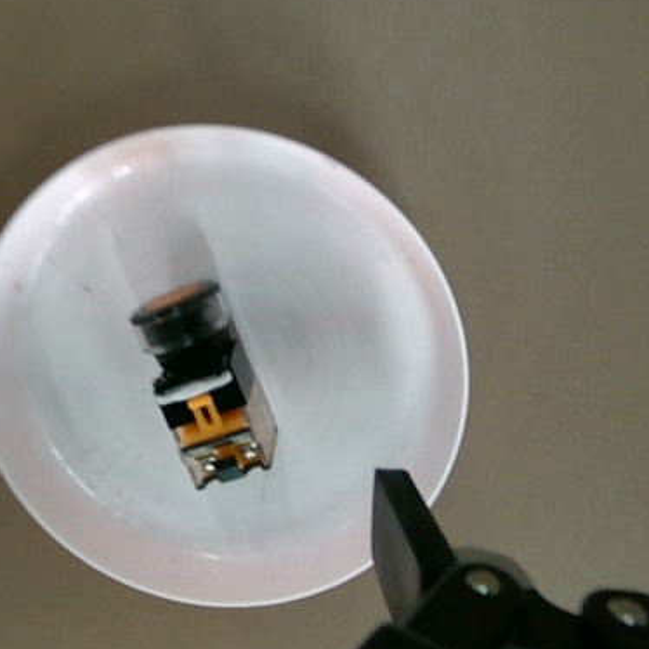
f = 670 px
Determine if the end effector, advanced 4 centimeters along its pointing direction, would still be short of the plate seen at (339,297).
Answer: yes
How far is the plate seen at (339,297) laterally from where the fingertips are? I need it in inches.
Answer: 2.1 inches to the right
